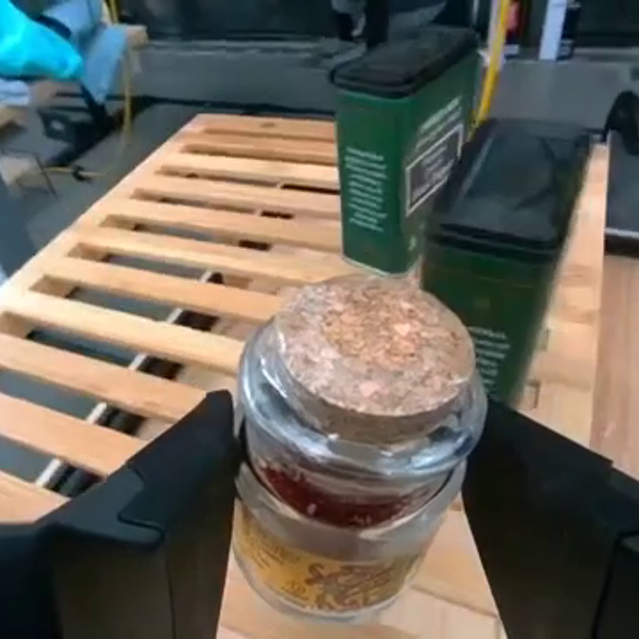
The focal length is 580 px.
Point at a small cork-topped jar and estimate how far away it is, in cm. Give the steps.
Position in the image: (361, 442)
Endpoints: (244, 443), (469, 453)
Size in the image = √((469 − 244)² + (453 − 443)²) = 225 px
Actual size ≈ 3.5 cm
Depth = focal length × actual size ÷ size in the image = 580 × 3.5 ÷ 225 = 9.0 cm
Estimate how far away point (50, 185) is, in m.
2.425
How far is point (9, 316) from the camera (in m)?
0.253
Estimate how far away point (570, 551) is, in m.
0.067
